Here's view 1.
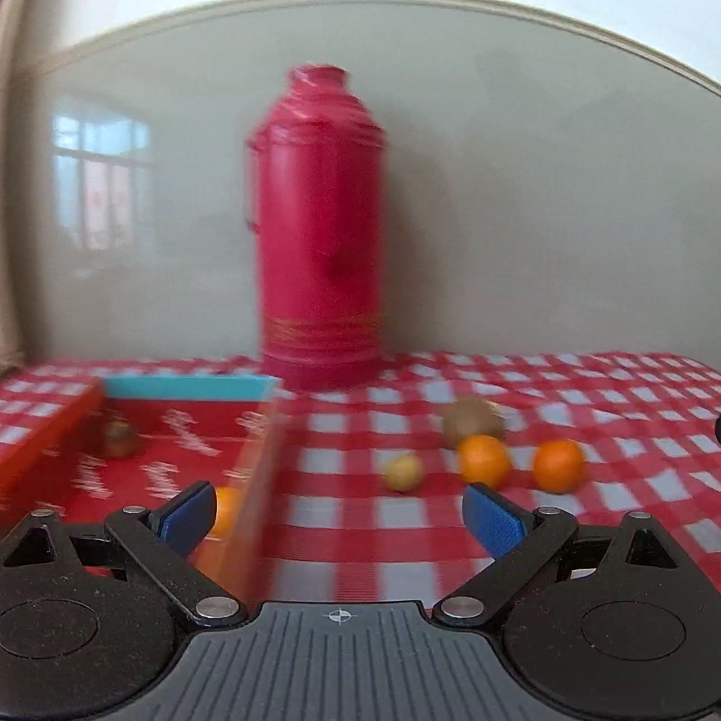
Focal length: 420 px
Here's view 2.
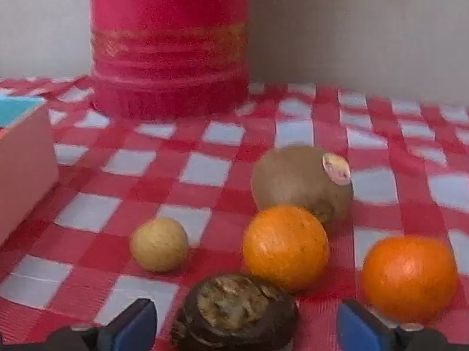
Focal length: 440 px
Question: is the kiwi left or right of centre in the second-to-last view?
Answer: right

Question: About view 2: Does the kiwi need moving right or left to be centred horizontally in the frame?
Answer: left

